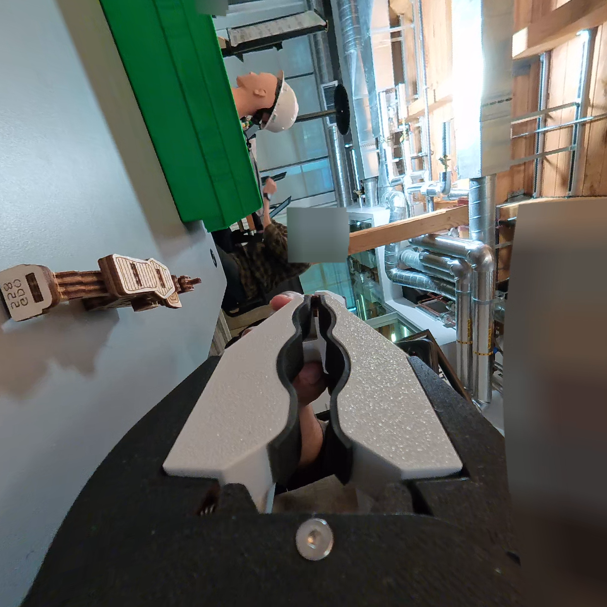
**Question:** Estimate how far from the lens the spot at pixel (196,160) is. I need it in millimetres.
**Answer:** I'd estimate 388 millimetres.

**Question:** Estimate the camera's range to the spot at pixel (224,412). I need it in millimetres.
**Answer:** Depth: 76 millimetres.

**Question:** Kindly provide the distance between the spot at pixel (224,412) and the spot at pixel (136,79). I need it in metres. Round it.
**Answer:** The distance is about 0.42 metres.

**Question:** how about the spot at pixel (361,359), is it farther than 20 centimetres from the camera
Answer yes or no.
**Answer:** No

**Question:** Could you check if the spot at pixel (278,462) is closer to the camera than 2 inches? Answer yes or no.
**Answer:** No

